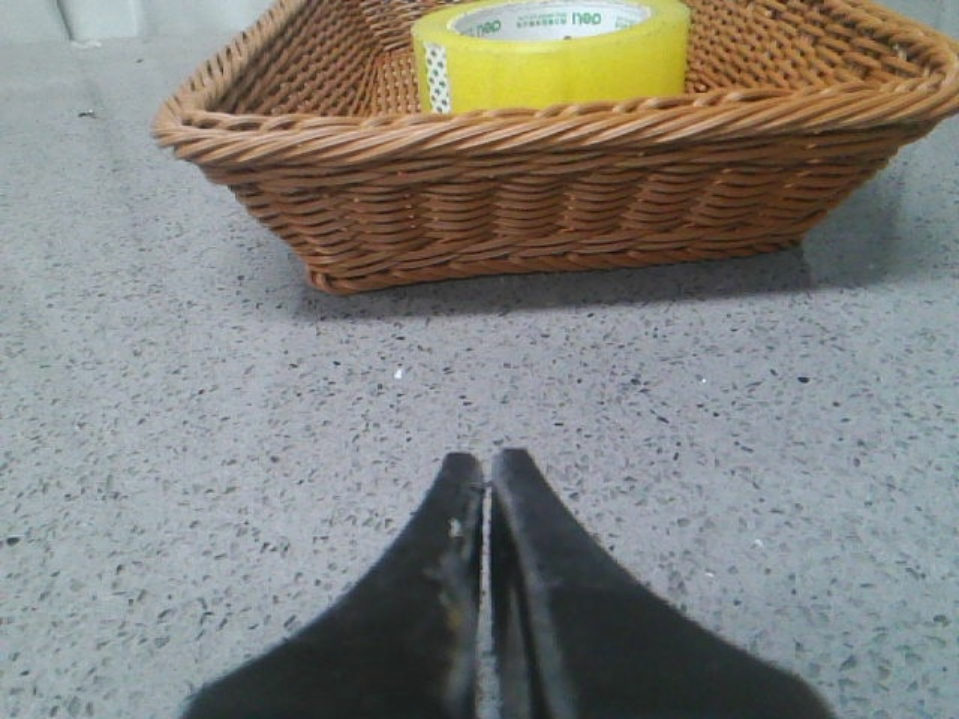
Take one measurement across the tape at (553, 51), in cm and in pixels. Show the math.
Real span ≈ 10.3 cm
Opposite edges: (415, 59), (686, 44)
Span in pixels = √((686 - 415)² + (59 - 44)²) = 271 px
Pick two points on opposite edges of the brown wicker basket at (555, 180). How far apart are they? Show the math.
Real span ≈ 20.0 cm
Opposite edges: (171, 146), (898, 146)
Span in pixels = 898 - 171 = 727 px
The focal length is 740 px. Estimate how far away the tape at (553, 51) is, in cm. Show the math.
Distance = focal length × real span / span in pixels = 740 × 10.3 / 271 = 28.1 cm
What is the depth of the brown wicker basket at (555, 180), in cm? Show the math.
Distance = focal length × real span / span in pixels = 740 × 20.0 / 727 = 20.4 cm
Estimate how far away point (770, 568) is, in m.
0.156
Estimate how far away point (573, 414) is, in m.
0.199
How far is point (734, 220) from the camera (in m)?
0.237
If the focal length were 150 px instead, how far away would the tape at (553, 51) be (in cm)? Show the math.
Distance = focal length × real span / span in pixels = 150 × 10.3 / 271 = 5.7 cm
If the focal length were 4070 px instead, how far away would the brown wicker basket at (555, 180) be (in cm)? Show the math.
Distance = focal length × real span / span in pixels = 4070 × 20.0 / 727 = 112.0 cm
